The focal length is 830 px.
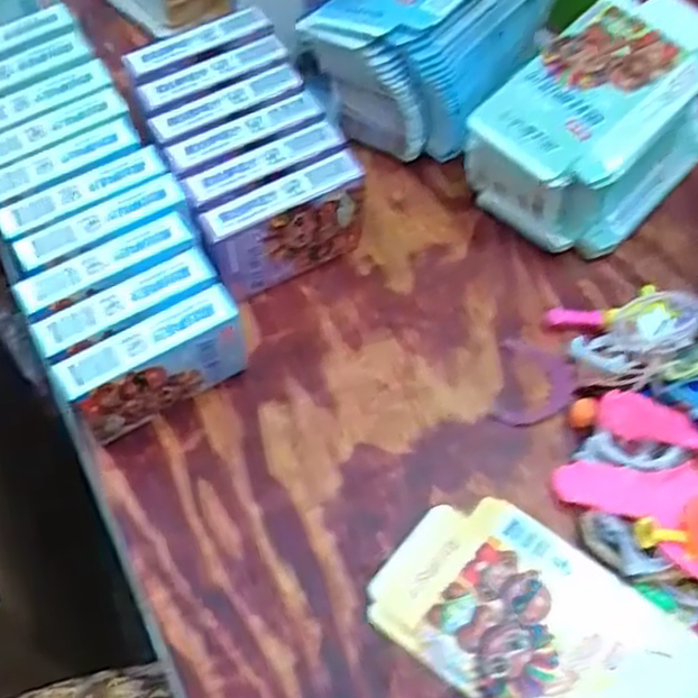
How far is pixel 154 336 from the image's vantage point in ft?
1.338

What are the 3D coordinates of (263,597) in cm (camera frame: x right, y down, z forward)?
(-4.3, 12.5, 41.1)

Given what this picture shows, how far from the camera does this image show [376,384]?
0.471 m

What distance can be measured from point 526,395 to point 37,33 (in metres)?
0.362

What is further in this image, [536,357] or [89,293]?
[536,357]

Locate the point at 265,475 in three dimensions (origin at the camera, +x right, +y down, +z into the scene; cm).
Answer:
(-4.5, 6.8, 44.5)

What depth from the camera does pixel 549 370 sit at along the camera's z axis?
1.546 feet

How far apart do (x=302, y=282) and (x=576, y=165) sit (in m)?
0.170

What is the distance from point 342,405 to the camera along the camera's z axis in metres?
0.464

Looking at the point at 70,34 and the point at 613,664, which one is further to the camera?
the point at 70,34

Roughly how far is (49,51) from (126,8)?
0.392 ft

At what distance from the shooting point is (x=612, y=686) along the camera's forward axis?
38.8 cm

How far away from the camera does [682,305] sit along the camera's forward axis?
0.488 metres

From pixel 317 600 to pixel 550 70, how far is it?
0.329 m

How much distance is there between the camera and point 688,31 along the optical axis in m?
0.492

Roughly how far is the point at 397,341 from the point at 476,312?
0.167 feet

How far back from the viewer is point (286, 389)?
0.468m

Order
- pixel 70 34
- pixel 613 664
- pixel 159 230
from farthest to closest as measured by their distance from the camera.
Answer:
pixel 70 34
pixel 159 230
pixel 613 664

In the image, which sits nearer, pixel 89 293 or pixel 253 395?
pixel 89 293

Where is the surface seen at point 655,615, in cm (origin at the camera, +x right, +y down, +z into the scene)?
(15.1, 13.1, 40.5)

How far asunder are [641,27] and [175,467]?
365 millimetres

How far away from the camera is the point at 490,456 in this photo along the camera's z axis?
451 millimetres

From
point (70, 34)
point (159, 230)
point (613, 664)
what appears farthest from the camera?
point (70, 34)
